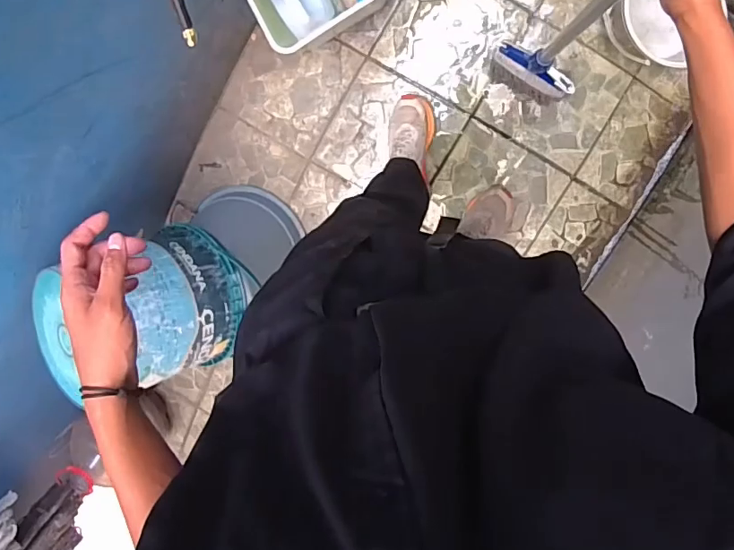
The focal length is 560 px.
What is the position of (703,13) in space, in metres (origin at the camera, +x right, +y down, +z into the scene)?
(0.242, -0.191, 0.319)

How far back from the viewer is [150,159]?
126.3 cm

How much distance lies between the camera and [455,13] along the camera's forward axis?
3.993ft

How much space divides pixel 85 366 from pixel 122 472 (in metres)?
0.083

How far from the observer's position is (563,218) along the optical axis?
1366 mm

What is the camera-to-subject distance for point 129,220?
1.337 meters

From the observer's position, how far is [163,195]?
1463 millimetres

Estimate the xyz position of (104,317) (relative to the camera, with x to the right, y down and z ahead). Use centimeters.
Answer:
(-19.6, 3.6, 37.9)

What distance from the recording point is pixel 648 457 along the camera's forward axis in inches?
8.38

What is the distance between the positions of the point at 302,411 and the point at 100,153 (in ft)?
3.045

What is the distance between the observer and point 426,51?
127.9 centimetres

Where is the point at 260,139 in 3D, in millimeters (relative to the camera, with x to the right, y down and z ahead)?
(-290, -349, 1427)

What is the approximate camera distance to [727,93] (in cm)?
32.1

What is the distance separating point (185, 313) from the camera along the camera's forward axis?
1.043m

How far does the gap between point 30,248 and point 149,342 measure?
30.4cm
